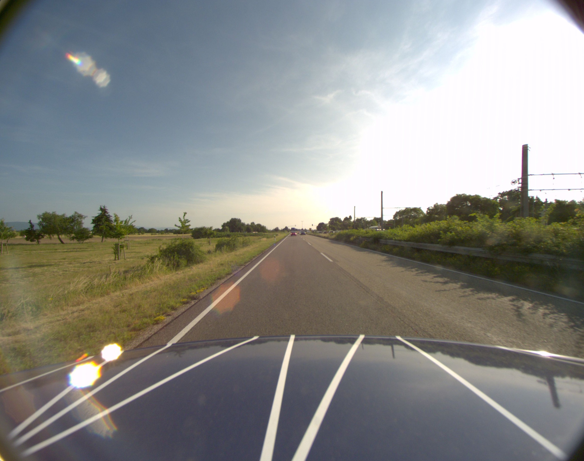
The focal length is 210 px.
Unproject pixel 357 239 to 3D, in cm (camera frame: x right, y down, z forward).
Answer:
(641, 65, 2033)

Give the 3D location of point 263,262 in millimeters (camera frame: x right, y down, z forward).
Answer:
(-1587, 1605, 11132)

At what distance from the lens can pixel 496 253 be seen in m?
5.93

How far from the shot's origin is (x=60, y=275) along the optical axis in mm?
12368

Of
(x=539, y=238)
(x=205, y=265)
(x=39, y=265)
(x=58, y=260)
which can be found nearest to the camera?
(x=539, y=238)

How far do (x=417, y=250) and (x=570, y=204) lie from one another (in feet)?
146

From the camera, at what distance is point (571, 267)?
15.5 ft

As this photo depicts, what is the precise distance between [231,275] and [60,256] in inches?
1062

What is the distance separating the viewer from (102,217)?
2059 inches

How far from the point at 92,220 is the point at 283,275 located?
215 feet

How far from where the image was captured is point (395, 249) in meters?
12.9

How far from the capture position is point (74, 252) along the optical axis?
87.9 feet

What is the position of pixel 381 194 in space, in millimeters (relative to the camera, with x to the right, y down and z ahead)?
(21616, -9459, 50146)

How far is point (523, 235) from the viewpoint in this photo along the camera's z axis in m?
6.33

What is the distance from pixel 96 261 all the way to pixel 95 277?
8951 millimetres

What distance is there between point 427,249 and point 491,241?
353 cm

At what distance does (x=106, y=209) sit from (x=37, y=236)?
1319 centimetres

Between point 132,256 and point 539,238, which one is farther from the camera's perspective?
point 132,256

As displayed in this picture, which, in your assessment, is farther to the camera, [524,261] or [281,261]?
[281,261]

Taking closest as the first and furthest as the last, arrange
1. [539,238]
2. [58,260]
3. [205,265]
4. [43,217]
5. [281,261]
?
[539,238], [281,261], [205,265], [58,260], [43,217]

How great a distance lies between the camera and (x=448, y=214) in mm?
43054

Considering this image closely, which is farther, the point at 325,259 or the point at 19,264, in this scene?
the point at 19,264

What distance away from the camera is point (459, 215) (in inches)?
1548
